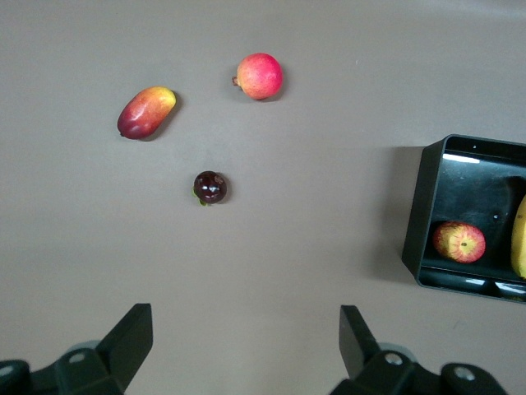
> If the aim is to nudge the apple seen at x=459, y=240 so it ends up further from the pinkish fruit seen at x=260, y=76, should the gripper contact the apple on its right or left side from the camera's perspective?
Left
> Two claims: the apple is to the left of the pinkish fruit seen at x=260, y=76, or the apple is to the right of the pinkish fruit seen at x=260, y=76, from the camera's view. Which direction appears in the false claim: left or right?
Left
